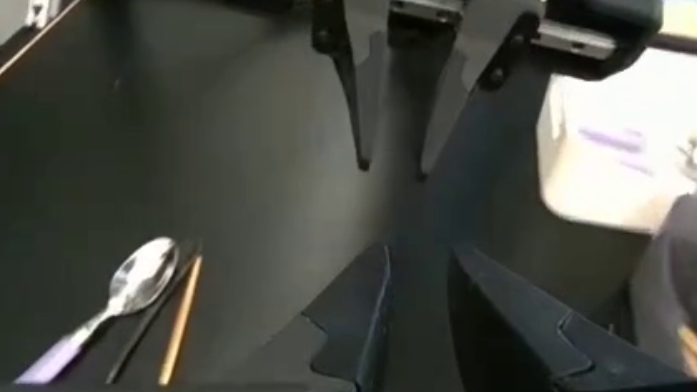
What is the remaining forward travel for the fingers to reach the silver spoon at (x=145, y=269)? 215 millimeters
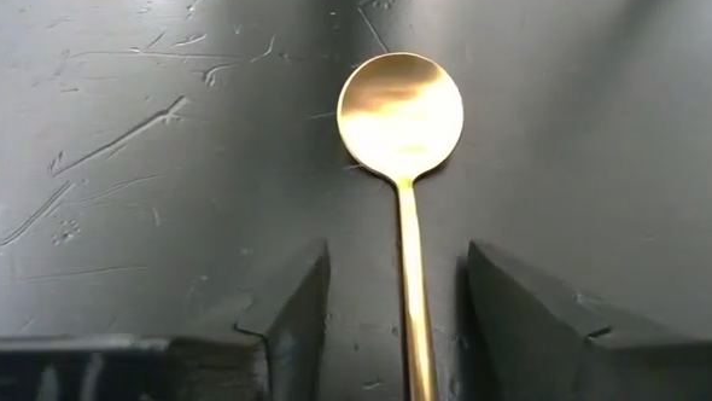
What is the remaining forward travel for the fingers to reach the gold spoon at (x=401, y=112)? 28 millimeters
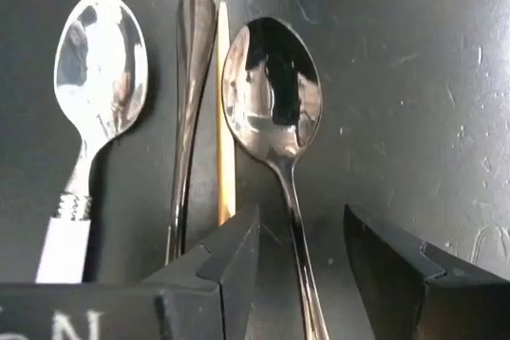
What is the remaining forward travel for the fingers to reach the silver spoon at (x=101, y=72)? 19 millimeters
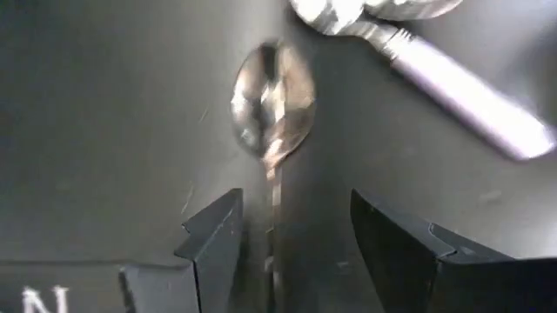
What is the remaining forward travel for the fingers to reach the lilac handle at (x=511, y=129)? 39 millimeters
